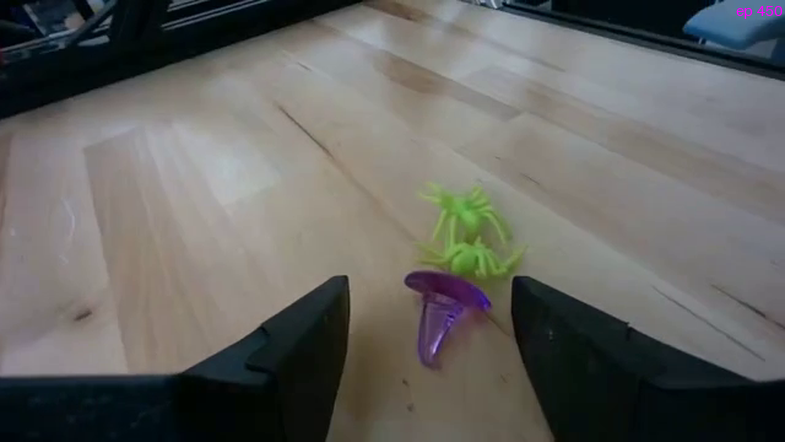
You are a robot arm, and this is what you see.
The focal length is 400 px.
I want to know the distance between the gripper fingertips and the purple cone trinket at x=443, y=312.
approximately 0.006 m
